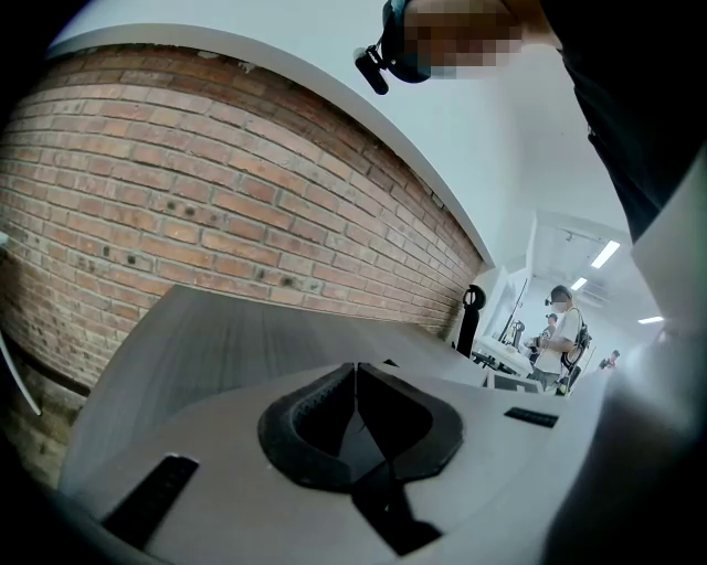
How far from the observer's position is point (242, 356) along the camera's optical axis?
26.8cm

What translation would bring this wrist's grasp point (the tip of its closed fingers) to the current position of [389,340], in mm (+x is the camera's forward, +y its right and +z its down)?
(512, 129, 180)

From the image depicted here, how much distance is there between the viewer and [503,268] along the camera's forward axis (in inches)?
46.90

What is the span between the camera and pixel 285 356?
1.074 ft

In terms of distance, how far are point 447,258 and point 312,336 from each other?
36.84 inches

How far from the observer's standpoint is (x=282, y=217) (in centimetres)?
45.7

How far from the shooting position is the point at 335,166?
1.563 feet

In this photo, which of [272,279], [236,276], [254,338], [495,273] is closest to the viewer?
[254,338]

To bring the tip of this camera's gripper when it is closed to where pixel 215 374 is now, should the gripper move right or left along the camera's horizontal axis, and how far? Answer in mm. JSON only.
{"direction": "left", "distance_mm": 232}

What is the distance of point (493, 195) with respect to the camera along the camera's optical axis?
827 millimetres

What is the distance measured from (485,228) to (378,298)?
83.8 cm

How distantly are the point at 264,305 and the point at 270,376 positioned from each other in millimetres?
289

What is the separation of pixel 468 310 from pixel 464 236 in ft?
1.684

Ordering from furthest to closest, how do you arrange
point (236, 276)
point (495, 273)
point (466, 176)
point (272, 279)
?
point (495, 273) > point (466, 176) > point (272, 279) > point (236, 276)

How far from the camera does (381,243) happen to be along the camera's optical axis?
0.674 m

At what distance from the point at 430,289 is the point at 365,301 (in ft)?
1.614

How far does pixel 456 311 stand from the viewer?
4.374 feet

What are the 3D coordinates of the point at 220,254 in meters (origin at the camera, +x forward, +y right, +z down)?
(0.398, -0.382, -0.076)

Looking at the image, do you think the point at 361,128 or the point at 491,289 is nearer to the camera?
the point at 361,128

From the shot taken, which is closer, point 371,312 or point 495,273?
point 371,312

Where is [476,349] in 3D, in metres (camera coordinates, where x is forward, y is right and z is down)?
(1.295, 1.149, 0.644)

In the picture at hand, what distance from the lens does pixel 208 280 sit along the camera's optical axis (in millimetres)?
399

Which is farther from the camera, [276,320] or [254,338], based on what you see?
[276,320]

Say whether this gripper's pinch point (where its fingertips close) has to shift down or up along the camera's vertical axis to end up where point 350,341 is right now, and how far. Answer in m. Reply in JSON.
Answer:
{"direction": "down", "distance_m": 0.139}

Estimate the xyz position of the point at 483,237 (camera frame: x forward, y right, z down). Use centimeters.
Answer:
(89.0, 82.2, -27.6)

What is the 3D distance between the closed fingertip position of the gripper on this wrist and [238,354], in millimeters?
293

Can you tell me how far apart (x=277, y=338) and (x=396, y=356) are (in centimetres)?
37.0
